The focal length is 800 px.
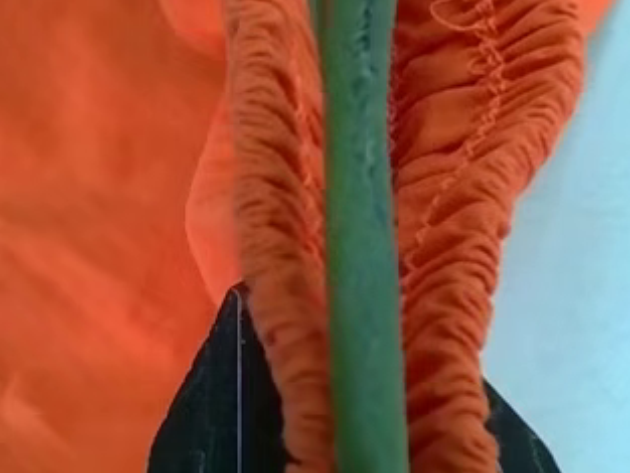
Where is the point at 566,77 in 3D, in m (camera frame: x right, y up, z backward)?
(0.028, 0.018, -0.091)

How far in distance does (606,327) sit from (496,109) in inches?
6.22

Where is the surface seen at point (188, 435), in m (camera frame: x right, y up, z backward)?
(-0.011, -0.017, -0.067)

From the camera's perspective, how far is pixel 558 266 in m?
0.228

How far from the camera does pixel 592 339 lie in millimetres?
226

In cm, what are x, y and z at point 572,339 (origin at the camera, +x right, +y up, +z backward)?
(7.1, -2.8, -22.5)

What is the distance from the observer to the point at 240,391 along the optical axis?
0.225 ft

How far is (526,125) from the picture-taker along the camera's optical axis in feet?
0.281

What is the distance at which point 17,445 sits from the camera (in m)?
0.156

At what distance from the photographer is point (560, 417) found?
222 mm

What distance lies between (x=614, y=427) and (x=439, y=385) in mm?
175

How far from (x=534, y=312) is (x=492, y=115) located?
0.148 m

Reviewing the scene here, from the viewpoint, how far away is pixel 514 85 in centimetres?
8.9

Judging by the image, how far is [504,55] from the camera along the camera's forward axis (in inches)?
3.59

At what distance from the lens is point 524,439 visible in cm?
7.0
